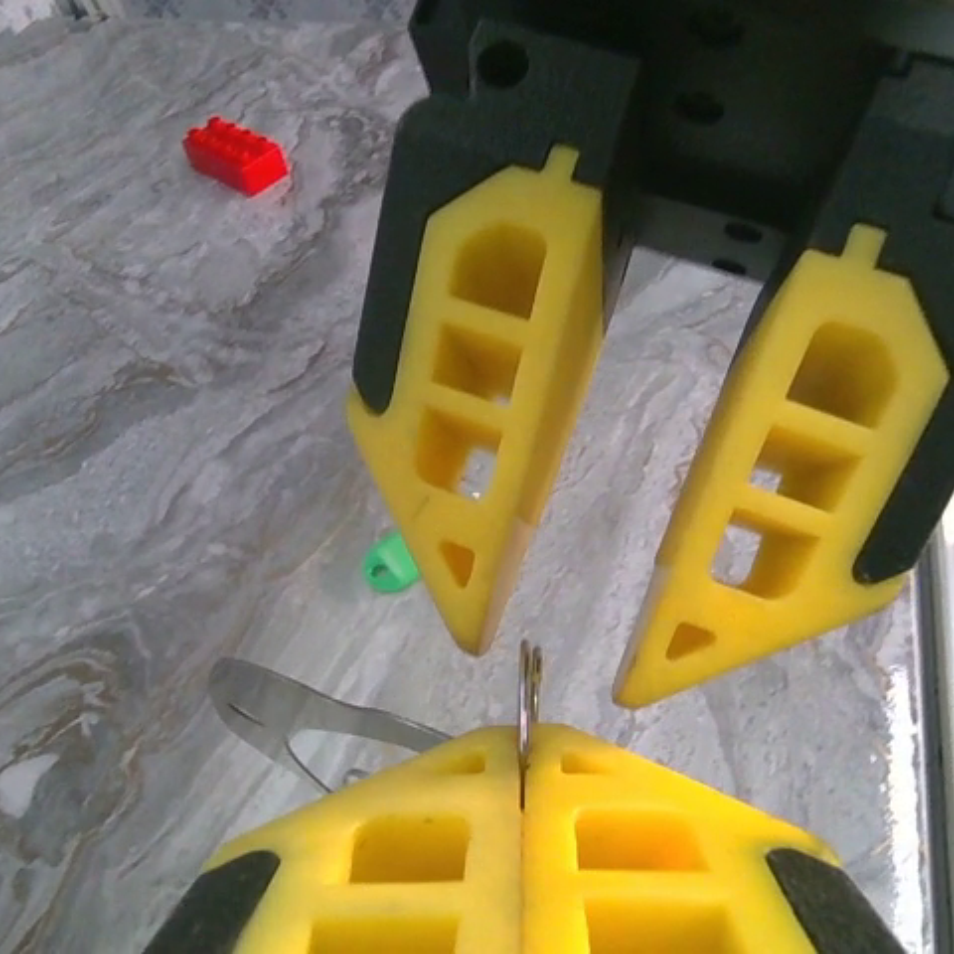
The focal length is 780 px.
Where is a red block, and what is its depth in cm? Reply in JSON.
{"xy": [235, 152], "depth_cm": 47.1}
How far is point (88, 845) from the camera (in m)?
0.252
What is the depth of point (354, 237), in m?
0.441
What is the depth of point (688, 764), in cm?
25.0
